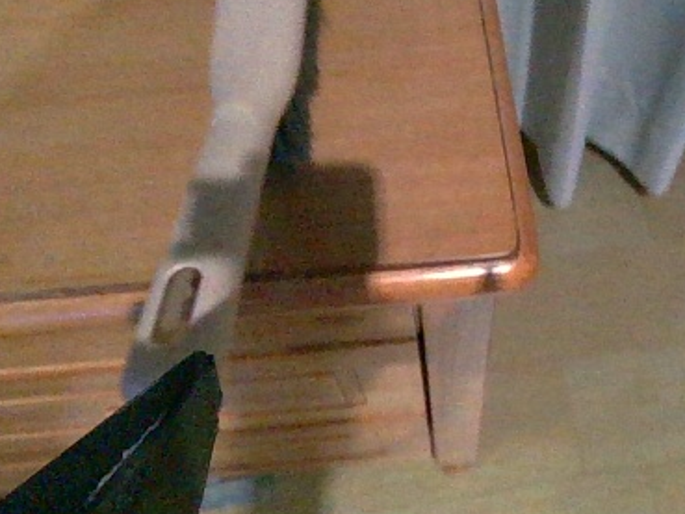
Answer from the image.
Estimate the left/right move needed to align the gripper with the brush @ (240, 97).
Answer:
4 inches to the left.
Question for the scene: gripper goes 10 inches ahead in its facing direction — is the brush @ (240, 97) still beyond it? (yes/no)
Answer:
No.
